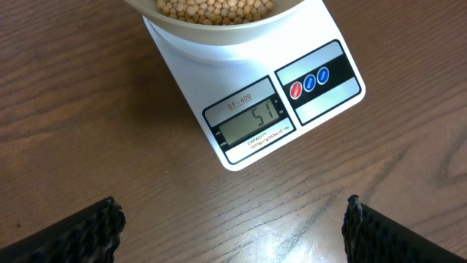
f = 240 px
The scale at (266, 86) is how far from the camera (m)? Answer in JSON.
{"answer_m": 0.213}
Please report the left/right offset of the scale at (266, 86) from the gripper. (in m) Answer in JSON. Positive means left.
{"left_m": -0.029}
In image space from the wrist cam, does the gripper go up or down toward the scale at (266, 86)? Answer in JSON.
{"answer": "up"}
